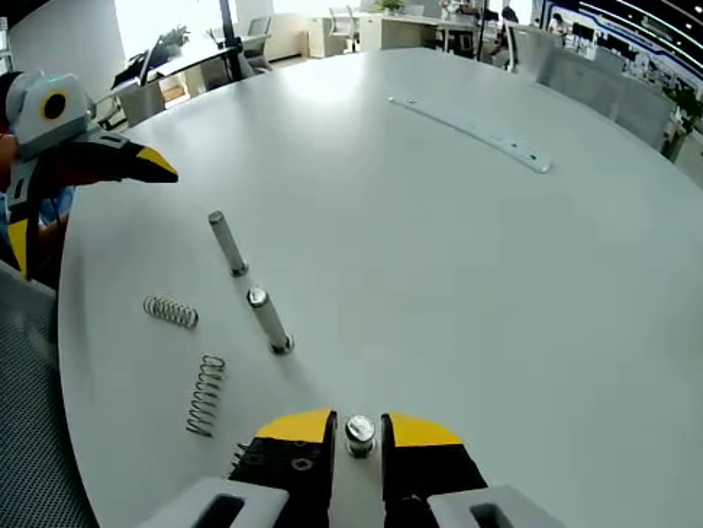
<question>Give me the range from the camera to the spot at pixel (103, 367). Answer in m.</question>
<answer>0.176m</answer>
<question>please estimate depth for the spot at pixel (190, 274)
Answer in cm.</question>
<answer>23.8cm</answer>
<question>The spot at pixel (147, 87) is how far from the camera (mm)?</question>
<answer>1404mm</answer>
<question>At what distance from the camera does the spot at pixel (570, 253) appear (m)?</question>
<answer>0.242m</answer>
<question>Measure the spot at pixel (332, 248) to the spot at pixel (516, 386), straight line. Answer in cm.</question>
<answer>17.5cm</answer>
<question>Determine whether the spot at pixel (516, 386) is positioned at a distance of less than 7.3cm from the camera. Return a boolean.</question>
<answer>false</answer>
